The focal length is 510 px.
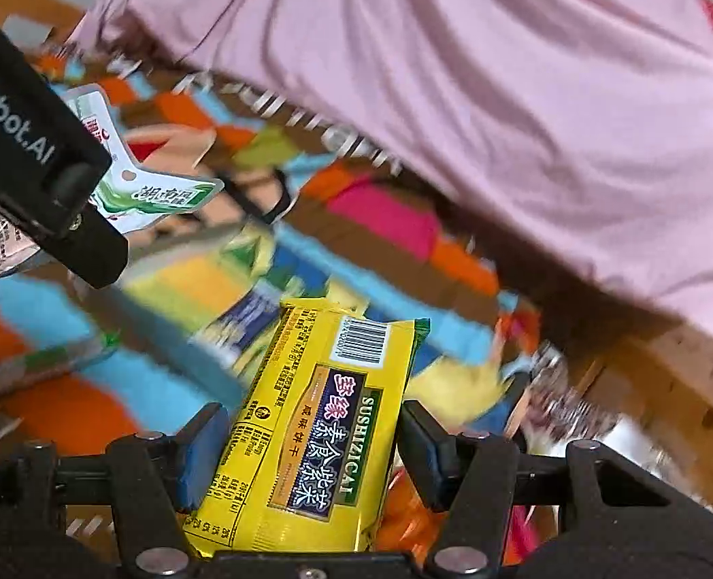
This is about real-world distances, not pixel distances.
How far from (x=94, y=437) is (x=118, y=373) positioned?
68 millimetres

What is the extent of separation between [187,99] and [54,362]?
0.488 meters

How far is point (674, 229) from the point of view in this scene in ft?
2.145

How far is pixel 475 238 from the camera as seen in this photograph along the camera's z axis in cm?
78.8

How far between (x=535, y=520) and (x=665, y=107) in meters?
0.655

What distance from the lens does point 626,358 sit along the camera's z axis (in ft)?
2.220

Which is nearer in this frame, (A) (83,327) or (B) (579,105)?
(A) (83,327)

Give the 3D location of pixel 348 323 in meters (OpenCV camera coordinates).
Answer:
(-0.002, 0.011, 0.158)

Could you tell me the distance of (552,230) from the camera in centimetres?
71.2

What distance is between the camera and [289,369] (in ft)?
0.474

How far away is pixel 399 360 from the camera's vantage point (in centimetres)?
14.9

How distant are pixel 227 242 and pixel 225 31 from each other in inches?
22.11

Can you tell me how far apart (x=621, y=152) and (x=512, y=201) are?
189 mm

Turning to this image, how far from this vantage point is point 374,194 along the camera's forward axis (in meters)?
0.695

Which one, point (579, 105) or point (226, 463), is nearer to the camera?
point (226, 463)

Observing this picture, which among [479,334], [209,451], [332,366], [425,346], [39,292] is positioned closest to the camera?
[209,451]

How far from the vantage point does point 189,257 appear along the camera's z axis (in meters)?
0.494

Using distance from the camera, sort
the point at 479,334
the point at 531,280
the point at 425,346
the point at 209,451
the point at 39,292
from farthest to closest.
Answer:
the point at 531,280 → the point at 479,334 → the point at 425,346 → the point at 39,292 → the point at 209,451

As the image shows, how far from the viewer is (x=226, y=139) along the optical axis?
0.623m

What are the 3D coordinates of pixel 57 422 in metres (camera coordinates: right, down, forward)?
(-0.158, 0.071, 0.231)

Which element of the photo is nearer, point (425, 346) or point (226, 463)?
point (226, 463)

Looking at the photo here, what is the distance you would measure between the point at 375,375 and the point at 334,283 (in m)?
0.425

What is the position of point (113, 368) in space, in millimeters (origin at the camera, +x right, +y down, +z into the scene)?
(-159, 52, 306)
